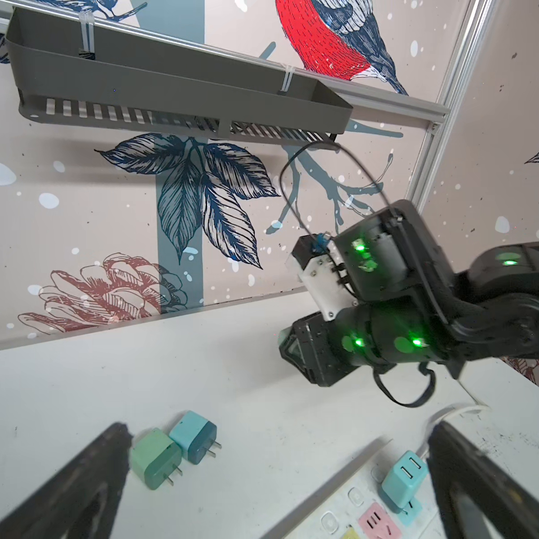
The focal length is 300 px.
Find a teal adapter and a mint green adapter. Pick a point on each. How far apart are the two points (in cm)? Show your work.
Teal adapter: pixel (193, 436), depth ≈ 36.6 cm
Mint green adapter: pixel (156, 457), depth ≈ 33.9 cm
Offset in the image plane ≈ 3.5 cm
Depth offset = 36.6 − 33.9 = 2.7 cm
Distance = √(offset in the image plane² + depth offset²) = √(3.5² + 2.7²) = 4.4 cm
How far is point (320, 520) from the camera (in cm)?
31.0
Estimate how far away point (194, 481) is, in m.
0.350
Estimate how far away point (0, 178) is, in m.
0.414
